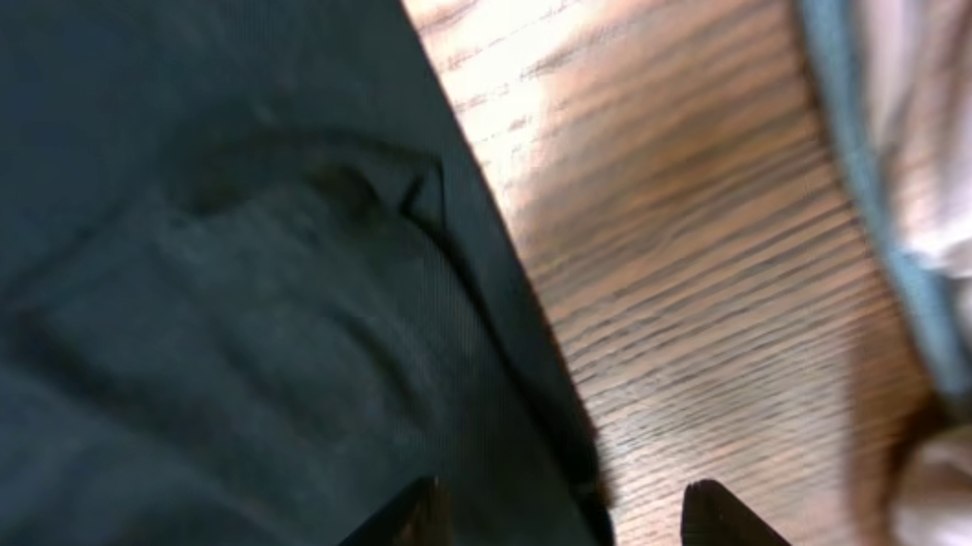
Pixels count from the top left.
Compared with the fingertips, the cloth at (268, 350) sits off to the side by 8 cm to the left.
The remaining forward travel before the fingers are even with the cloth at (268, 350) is 7 cm.
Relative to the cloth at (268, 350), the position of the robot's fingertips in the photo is lower.
